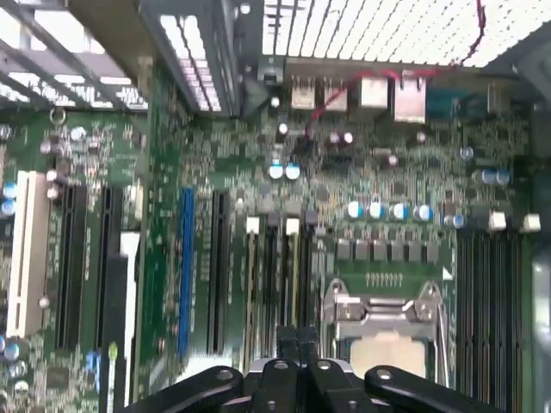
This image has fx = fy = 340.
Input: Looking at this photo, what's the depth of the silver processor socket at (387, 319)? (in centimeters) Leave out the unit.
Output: 19.3
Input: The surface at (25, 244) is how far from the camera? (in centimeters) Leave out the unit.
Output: 17.7
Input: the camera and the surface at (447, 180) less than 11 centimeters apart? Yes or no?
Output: No.
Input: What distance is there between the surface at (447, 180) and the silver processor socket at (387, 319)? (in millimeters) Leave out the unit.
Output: 90
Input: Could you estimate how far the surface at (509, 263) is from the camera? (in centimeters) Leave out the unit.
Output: 20.0
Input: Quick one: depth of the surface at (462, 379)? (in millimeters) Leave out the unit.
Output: 197
